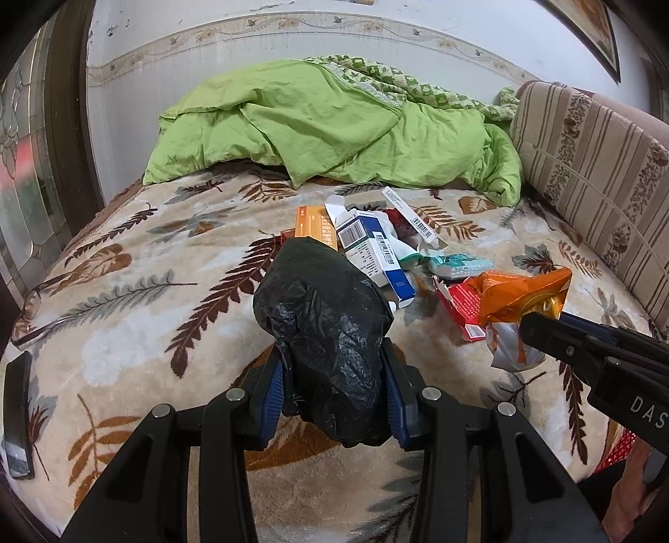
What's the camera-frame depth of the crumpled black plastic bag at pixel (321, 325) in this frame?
9.8 cm
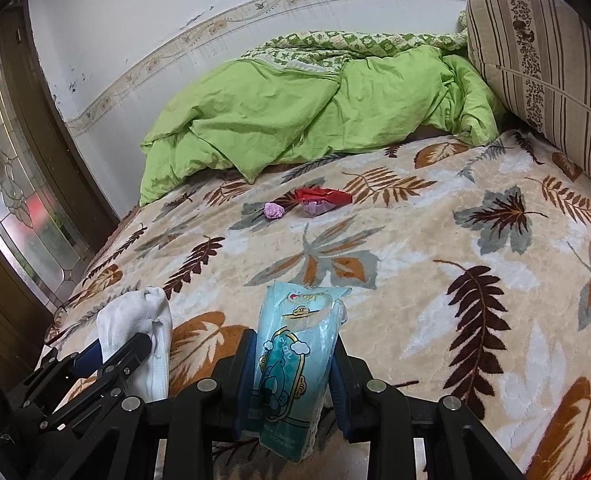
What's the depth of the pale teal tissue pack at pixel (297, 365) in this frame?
9.0 cm
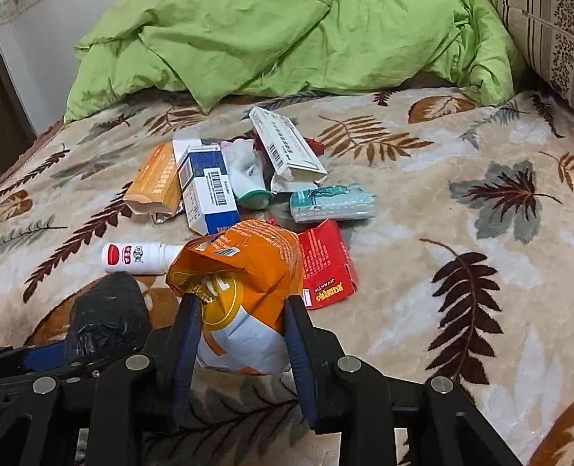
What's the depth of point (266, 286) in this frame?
12.1 cm
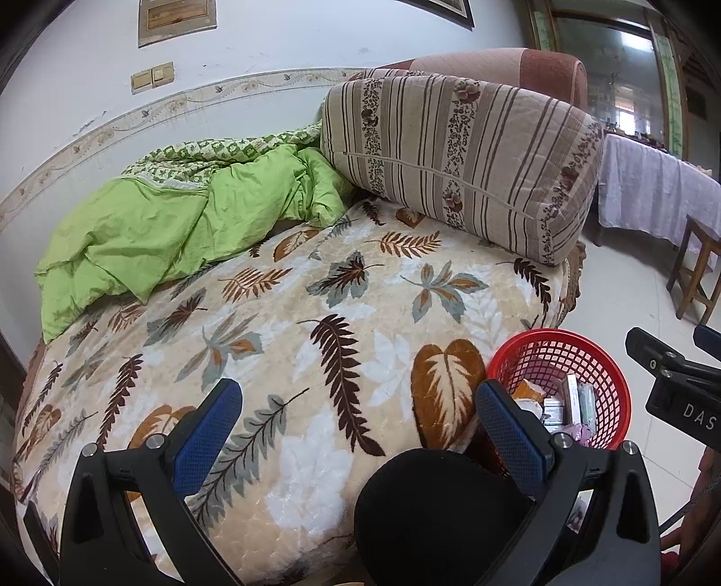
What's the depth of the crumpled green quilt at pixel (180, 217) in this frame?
60.7 cm
